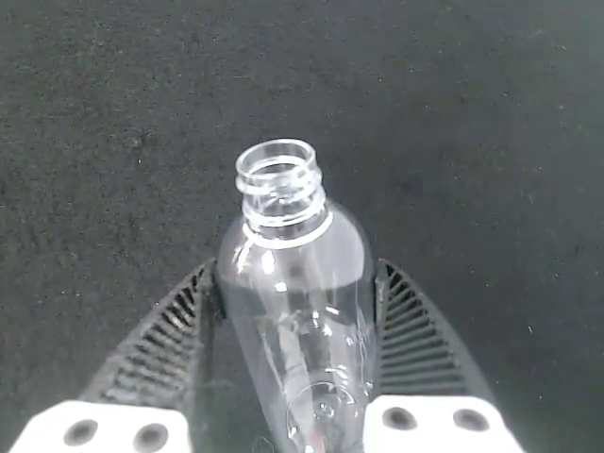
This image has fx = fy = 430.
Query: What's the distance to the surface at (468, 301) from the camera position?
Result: 22.2 centimeters
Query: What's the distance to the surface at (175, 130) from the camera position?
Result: 24.1 centimeters
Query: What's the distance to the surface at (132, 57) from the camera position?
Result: 25.1 centimeters
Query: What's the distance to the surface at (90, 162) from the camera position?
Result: 23.7 centimeters
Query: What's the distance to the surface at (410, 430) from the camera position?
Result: 7.5 centimeters
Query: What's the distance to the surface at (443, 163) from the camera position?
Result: 23.7 centimeters
